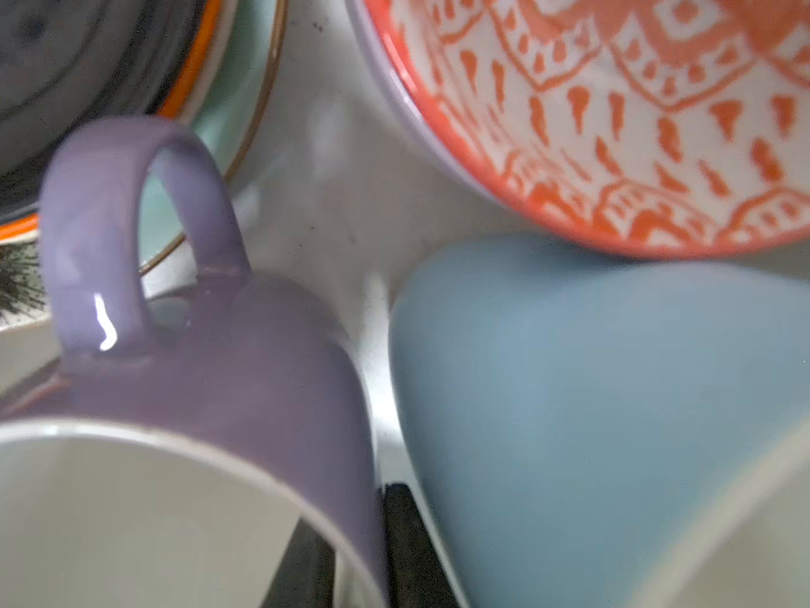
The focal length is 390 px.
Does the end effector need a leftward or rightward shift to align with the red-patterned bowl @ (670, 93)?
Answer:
The red-patterned bowl @ (670, 93)? right.
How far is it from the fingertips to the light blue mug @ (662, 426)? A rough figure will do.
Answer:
roughly 7 centimeters
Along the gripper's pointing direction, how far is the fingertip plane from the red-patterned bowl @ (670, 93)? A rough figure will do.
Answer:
Still 4 centimeters.
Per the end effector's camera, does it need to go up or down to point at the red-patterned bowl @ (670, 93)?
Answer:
Move up in the image.
